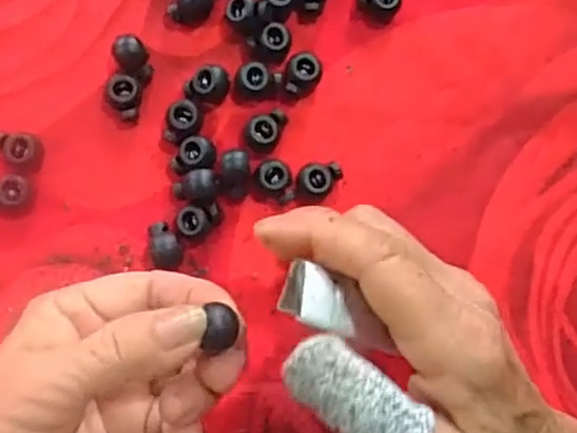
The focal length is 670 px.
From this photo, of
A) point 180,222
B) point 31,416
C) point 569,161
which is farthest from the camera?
point 569,161

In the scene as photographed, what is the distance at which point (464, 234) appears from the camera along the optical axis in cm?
29.3

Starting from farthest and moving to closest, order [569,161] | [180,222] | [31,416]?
[569,161] → [180,222] → [31,416]

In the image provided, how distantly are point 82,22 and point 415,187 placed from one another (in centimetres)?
15.8

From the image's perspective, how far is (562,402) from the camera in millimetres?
292

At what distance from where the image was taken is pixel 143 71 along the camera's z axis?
0.279 metres

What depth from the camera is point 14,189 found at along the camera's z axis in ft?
0.876

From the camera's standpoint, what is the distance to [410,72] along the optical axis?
11.64 inches

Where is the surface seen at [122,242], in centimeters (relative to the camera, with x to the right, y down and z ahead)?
(-6.9, 1.1, 28.1)

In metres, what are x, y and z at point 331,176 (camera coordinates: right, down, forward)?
(0.018, -0.016, 0.278)

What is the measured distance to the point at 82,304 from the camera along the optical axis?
0.238 m

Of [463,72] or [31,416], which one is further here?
[463,72]

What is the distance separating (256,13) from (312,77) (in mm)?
35

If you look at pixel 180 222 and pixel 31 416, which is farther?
pixel 180 222

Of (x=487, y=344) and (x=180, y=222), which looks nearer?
(x=487, y=344)

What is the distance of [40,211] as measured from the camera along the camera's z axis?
278 mm

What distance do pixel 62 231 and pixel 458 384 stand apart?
170 millimetres

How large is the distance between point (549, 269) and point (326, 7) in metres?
0.151

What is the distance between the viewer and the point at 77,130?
28.2cm

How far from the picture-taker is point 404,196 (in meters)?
0.288

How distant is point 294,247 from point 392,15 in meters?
0.137

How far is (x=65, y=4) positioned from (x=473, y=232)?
20.1 cm

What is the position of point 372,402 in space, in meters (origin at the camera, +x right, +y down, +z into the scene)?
(0.024, 0.053, 0.193)
